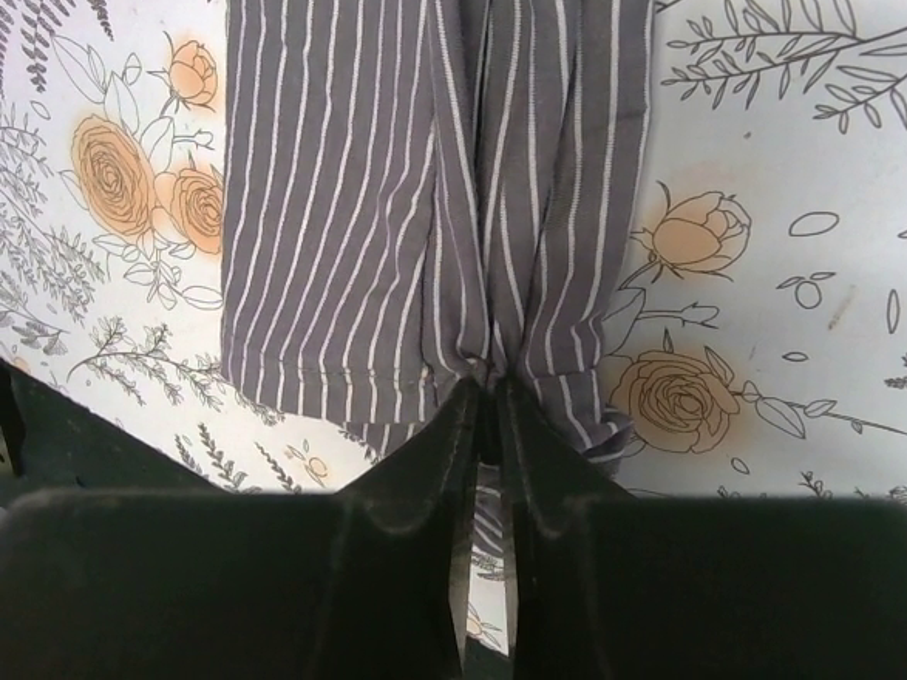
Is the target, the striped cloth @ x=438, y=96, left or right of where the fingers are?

left

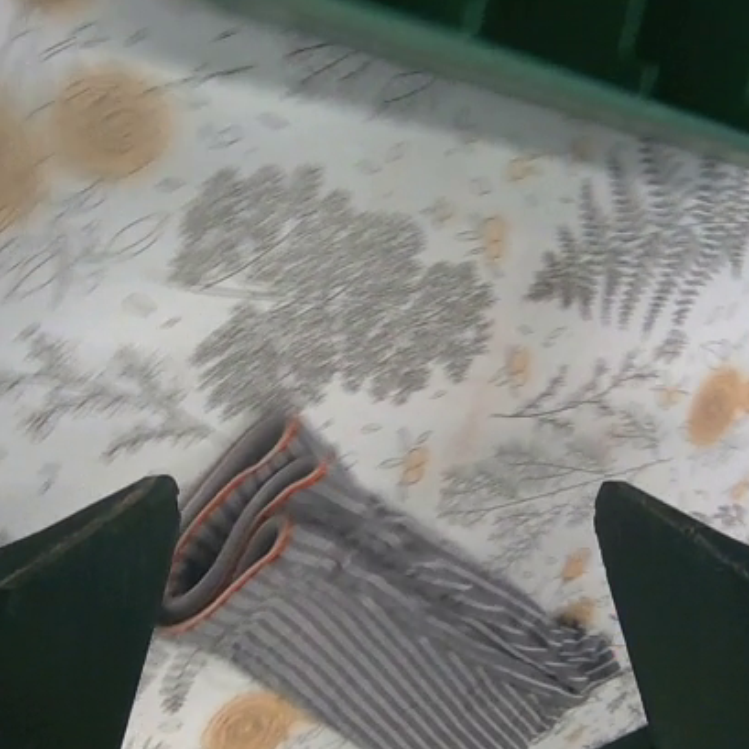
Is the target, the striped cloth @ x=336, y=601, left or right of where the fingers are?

left

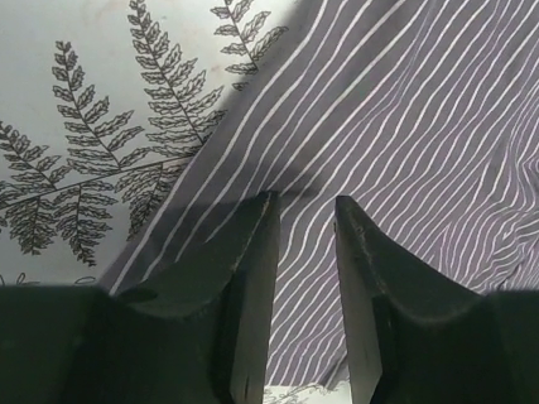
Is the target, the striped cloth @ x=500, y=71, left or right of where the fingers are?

right

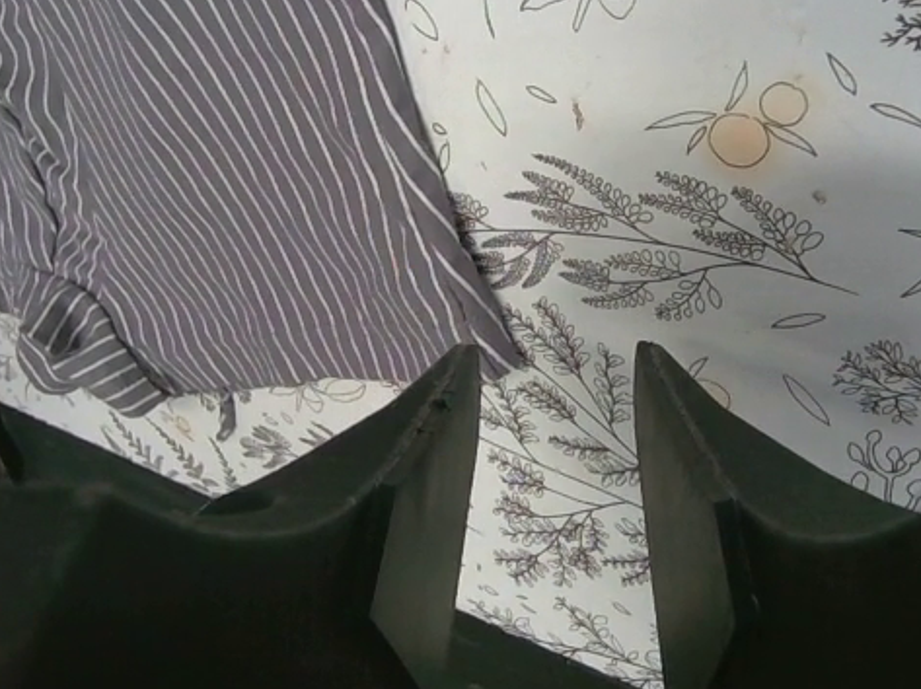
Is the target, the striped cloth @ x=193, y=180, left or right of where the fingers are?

left

